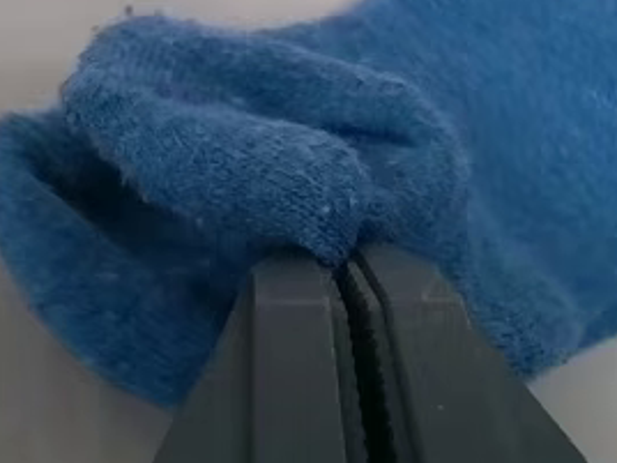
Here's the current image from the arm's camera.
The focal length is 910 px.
Prompt: The spot at pixel (608, 153) is how far from the camera, in inches? No need to be exact.
Response: The estimated depth of the spot at pixel (608, 153) from the camera is 7 in.

Prompt: The spot at pixel (604, 330) is how far from the camera, in inches? No need to be exact.
Response: The estimated depth of the spot at pixel (604, 330) from the camera is 7 in.

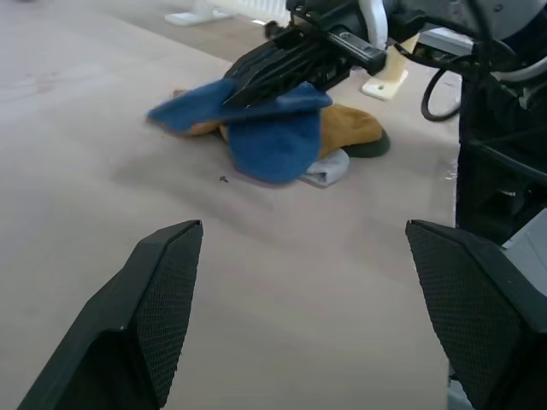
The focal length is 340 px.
Prompt: The spot at pixel (193, 96) is how far from the camera, in inches? No need to be exact.
Response: The estimated depth of the spot at pixel (193, 96) from the camera is 10 in.

Prompt: The spot at pixel (336, 266) is how far from the camera, in inches? No need to be exact.
Response: The estimated depth of the spot at pixel (336, 266) from the camera is 8 in.

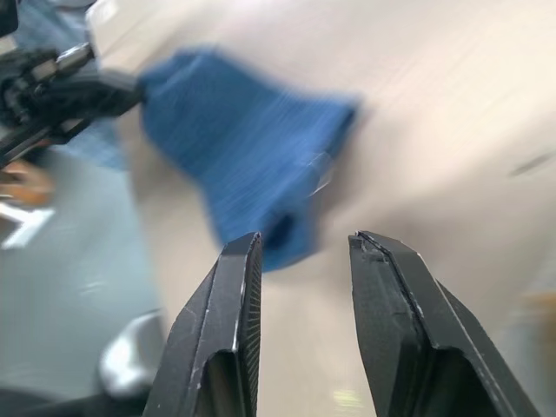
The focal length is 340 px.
Prompt: The spot at pixel (137, 16) is how far from the camera, in inches? No need to be exact.
Response: The estimated depth of the spot at pixel (137, 16) from the camera is 16 in.

Prompt: The spot at pixel (204, 71) is how far from the camera, in inches? No need to be exact.
Response: The estimated depth of the spot at pixel (204, 71) from the camera is 8 in.

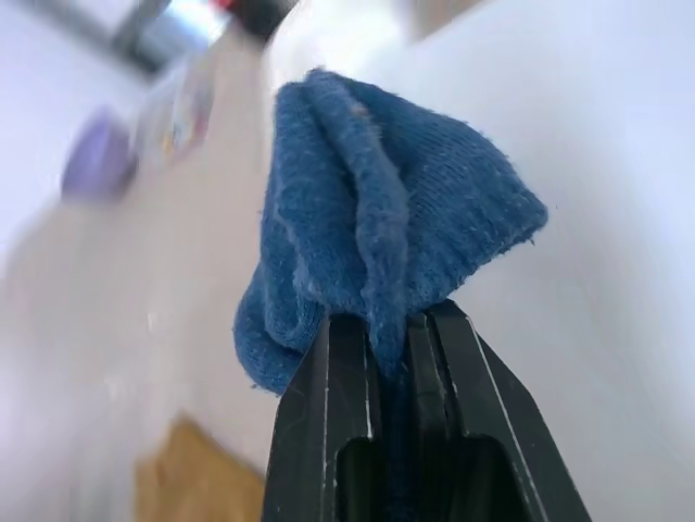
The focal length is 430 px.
Prompt: The spot at pixel (227, 498) is how far from the camera, in inches? No need to be exact.
Response: The estimated depth of the spot at pixel (227, 498) from the camera is 11 in.

Prompt: The spot at pixel (96, 70) is how far from the camera, in inches? No need to be exact.
Response: The estimated depth of the spot at pixel (96, 70) from the camera is 32 in.

